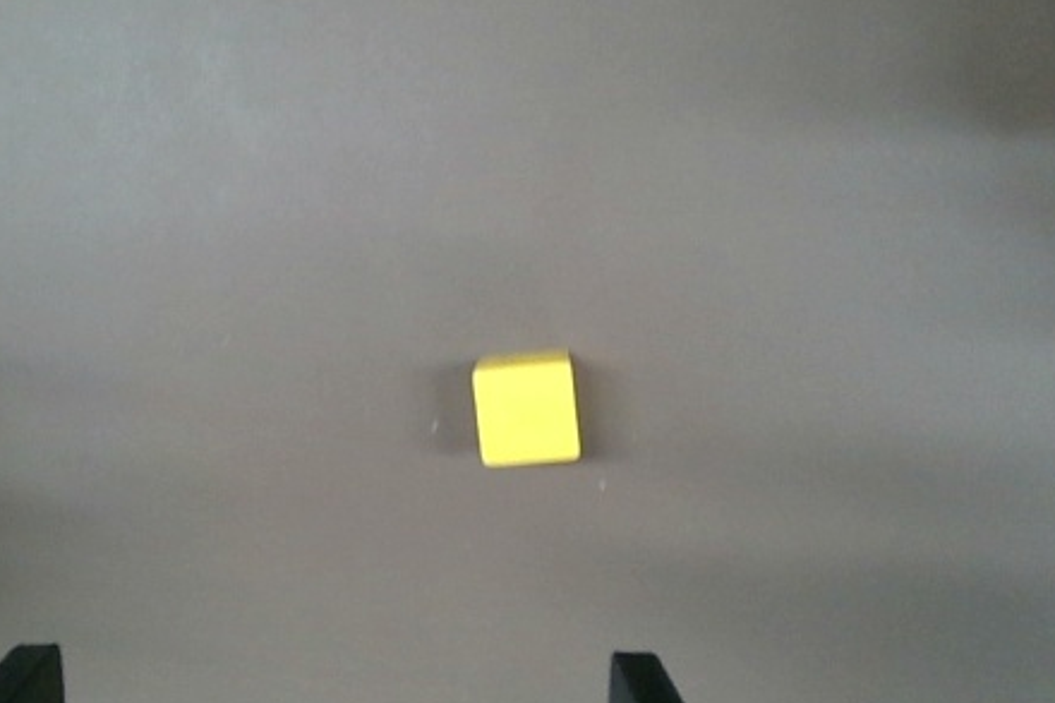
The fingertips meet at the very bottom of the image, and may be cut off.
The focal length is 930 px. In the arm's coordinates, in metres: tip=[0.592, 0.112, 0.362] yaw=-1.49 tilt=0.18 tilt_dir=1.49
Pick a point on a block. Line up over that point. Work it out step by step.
Block: at (528, 411)
Spot straight below the gripper: (489, 400)
Offset right in the picture ≈ 0.020 m
Offset up in the picture ≈ -0.006 m
Picture right, in the arm's axes = (cos(yaw), sin(yaw)) = (cos(-1.49), sin(-1.49)) = (0.081, -0.997)
Picture up, in the arm's axes = (-sin(yaw), cos(yaw)) = (0.997, 0.081)
Move = offset right × picture right + offset up × picture up = 0.020 × (0.081, -0.997) + (-0.006) × (0.997, 0.081) = (-0.004, -0.020) m
New position = tip + move = (0.592, 0.112) + (-0.004, -0.020) = (0.588, 0.092) m
Distance to move = √((-0.004)² + (-0.020)²) = 0.02040 m
Lined up before the move (within 0.02 m)? 0.02040 ≥ 0.02, so no
